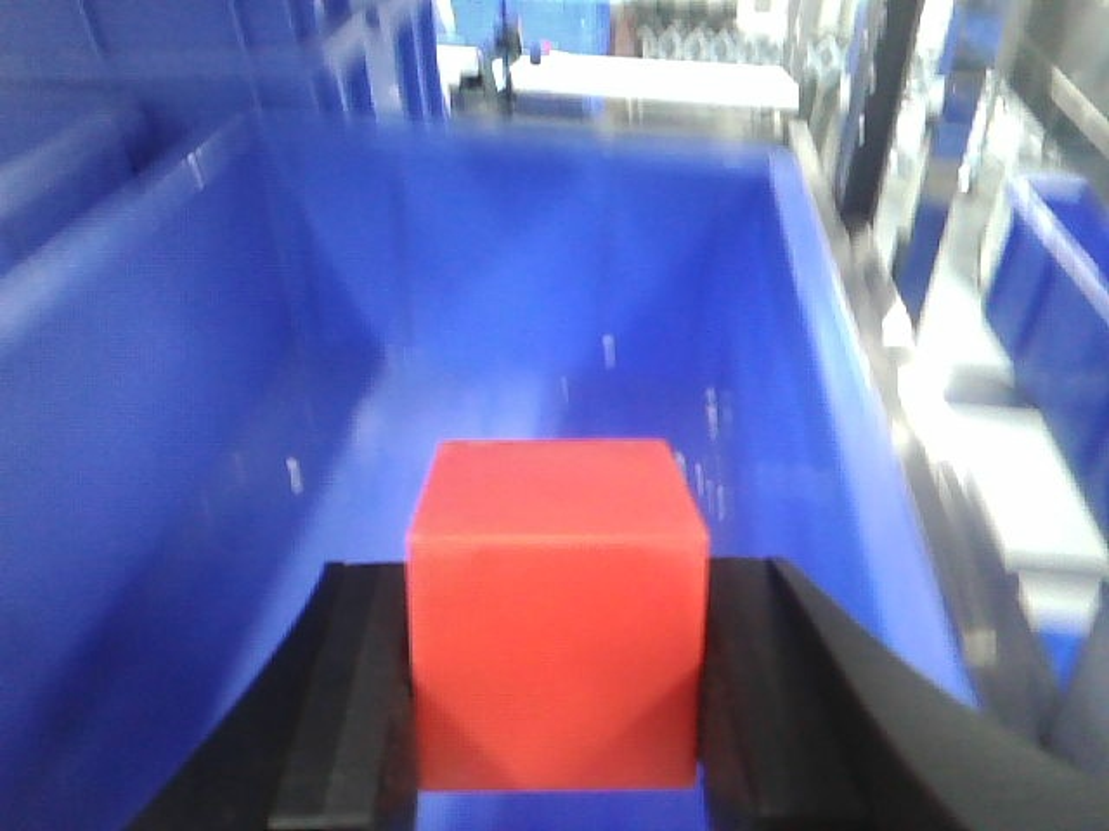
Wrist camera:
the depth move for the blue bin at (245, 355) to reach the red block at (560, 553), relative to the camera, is closer
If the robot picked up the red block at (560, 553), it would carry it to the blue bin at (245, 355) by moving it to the left in the frame.
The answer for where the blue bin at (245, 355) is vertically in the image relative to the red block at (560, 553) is up.
